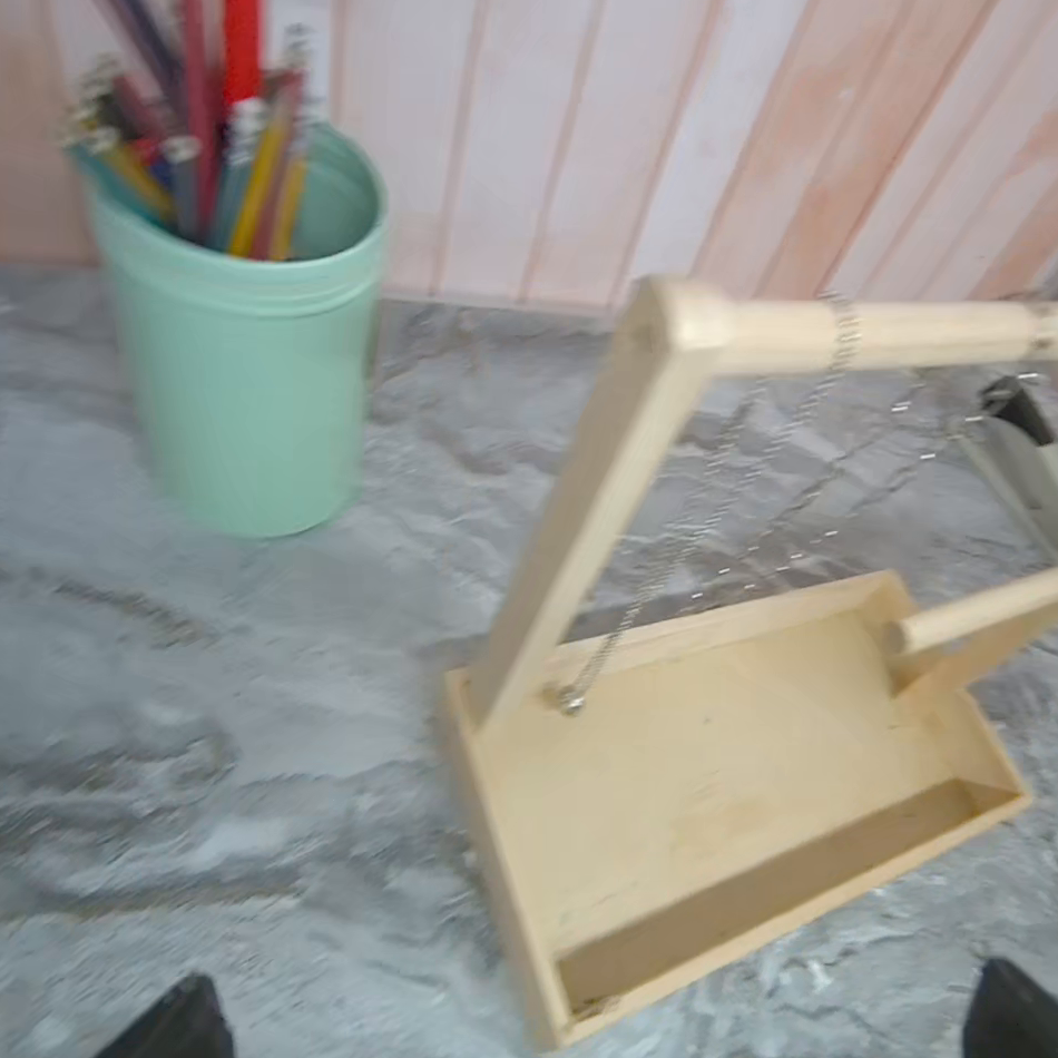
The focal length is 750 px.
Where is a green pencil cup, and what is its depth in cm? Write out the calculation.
Pixel: (246, 338)
Opposite edges: (129, 373), (375, 312)
Size in the image = √((375 − 129)² + (373 − 312)²) = 253 px
Actual size ≈ 10.3 cm
Depth = focal length × actual size ÷ size in the image = 750 × 10.3 ÷ 253 = 30.5 cm
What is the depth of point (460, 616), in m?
0.397
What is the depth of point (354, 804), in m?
0.332
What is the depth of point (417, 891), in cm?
32.3
